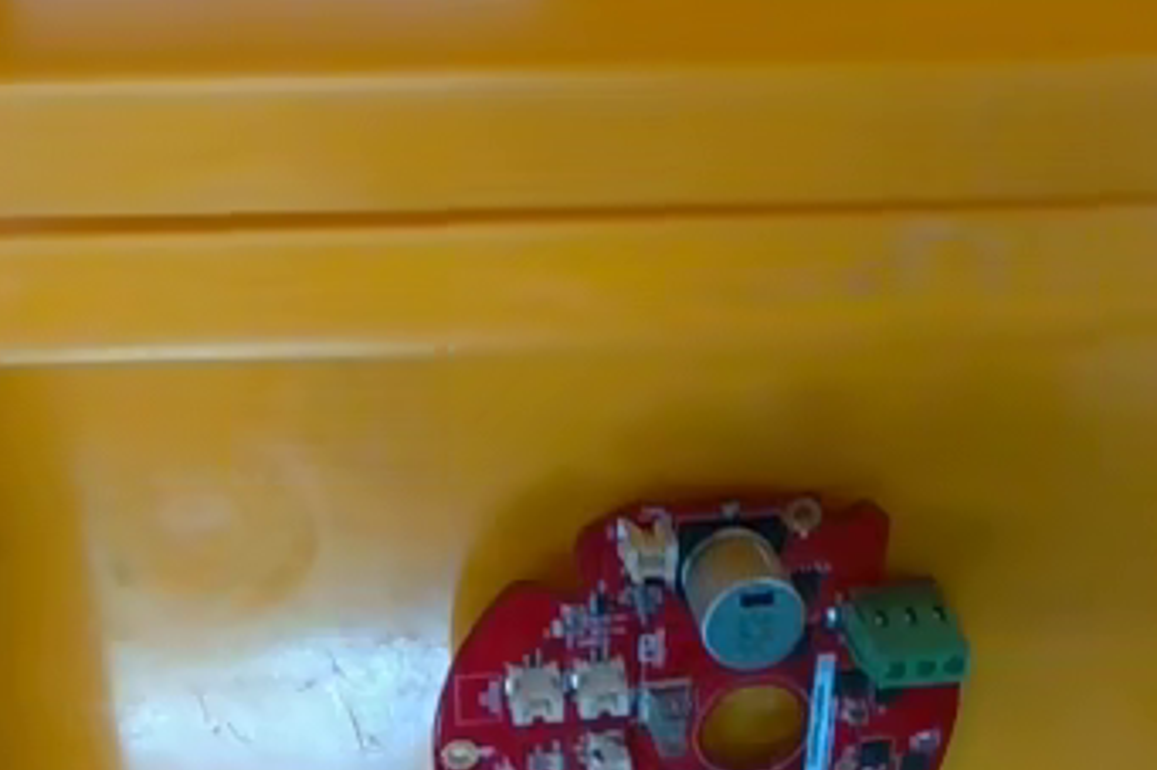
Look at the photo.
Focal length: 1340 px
(1) Is the grey cylinder at [737, 595] small enough across to fit a 4 cm opening? Reply YES or NO.
Solution: YES
(2) Please give distance of the circuit board at [595, 747] from the grey cylinder at [737, 595]. Report lengths in centimetres.
Solution: 4.4
(3) Please tell me the depth of the grey cylinder at [737, 595] as seen from the camera. Report lengths in centimetres.
Solution: 19.6
